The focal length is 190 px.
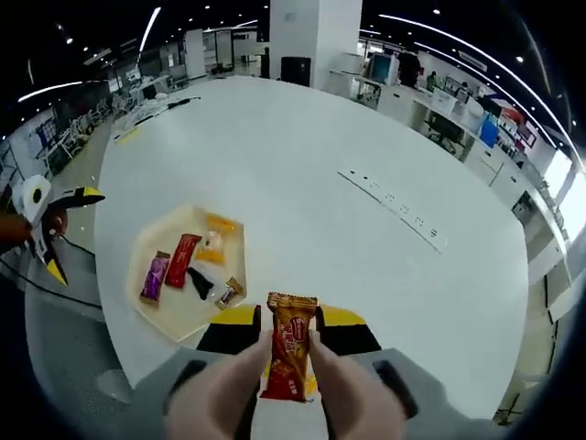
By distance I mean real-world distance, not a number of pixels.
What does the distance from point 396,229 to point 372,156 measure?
0.836 ft

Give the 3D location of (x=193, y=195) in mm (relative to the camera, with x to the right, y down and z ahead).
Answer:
(-202, -53, 363)

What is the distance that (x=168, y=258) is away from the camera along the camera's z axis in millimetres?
255

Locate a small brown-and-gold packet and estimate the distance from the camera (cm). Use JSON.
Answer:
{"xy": [227, 291], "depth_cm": 23.6}

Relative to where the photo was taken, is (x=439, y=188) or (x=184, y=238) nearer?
(x=184, y=238)

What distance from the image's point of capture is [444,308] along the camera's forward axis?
0.228 metres

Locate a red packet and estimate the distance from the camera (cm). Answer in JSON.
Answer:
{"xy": [183, 259], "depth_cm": 25.5}

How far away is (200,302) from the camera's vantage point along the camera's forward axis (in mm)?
230

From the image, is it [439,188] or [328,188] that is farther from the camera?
[439,188]

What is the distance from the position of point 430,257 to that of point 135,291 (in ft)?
1.677

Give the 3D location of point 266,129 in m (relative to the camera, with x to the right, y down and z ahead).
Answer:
(-0.074, -0.286, 0.551)

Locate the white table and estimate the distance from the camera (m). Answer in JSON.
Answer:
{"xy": [366, 275], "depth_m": 0.273}

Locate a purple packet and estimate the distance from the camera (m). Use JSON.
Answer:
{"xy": [154, 277], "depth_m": 0.227}

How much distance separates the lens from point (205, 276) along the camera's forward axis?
0.245m

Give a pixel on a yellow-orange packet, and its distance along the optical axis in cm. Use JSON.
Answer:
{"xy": [218, 237], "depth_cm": 27.3}

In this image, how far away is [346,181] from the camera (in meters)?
0.408

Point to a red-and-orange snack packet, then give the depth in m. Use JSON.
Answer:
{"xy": [291, 357], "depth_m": 0.086}

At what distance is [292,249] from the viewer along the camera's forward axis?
298 mm

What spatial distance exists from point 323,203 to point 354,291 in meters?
0.173

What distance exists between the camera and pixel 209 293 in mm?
234

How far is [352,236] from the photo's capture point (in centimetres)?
31.7

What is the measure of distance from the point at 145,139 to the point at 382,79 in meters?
2.320

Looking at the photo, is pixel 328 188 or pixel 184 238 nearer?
pixel 184 238
